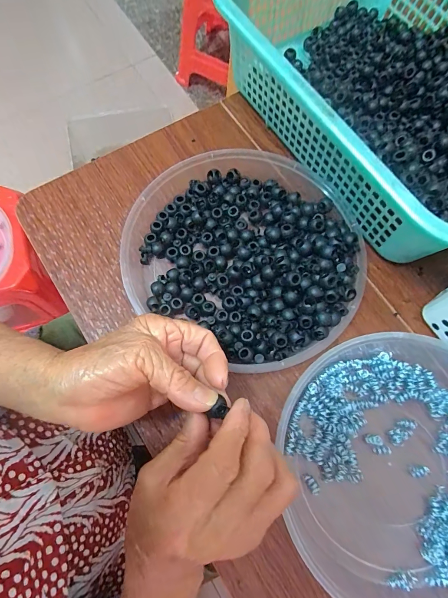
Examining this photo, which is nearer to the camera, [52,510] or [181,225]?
[52,510]

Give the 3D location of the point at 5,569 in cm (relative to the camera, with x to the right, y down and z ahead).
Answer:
(-14.0, 17.3, 17.8)

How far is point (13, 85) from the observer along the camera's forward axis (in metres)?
1.349

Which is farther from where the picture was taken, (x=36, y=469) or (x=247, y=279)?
(x=247, y=279)

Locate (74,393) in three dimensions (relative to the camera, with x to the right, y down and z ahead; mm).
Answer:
(-94, 60, 187)

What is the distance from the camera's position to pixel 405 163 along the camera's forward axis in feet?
1.108

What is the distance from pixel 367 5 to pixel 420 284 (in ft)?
1.373

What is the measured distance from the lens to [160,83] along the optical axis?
1198 mm

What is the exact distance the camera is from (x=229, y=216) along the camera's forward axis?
36.2cm

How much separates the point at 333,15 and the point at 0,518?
0.676 meters

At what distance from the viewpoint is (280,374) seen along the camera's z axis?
0.318 meters

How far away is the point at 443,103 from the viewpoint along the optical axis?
419 mm

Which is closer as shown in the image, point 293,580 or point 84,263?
point 293,580

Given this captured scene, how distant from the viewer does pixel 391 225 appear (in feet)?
1.060

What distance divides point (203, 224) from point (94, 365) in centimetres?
20.8

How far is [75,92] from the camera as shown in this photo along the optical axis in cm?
124.7

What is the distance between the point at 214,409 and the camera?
0.650 ft

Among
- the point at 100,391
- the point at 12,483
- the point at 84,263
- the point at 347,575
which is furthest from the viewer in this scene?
the point at 84,263

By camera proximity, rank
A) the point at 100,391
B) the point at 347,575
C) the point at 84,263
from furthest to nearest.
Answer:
the point at 84,263 → the point at 347,575 → the point at 100,391

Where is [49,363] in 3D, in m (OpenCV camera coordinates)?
(-0.114, 0.043, 0.196)

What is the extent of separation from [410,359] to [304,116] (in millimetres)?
268

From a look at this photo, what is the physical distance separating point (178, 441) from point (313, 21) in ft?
1.834

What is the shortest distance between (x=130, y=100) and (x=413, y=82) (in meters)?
1.046
